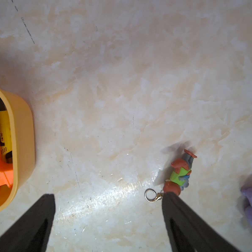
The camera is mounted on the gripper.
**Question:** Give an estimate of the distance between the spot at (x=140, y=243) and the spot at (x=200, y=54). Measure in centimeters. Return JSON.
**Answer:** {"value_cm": 32.1}

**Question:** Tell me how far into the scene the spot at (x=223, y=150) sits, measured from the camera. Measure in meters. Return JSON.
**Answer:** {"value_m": 0.264}

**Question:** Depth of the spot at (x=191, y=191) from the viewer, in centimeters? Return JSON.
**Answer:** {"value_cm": 26.5}

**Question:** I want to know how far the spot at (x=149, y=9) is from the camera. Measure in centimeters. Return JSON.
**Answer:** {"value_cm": 23.0}

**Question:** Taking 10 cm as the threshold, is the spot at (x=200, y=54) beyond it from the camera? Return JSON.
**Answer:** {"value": true}

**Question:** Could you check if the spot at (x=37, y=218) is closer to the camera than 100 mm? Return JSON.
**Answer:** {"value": true}

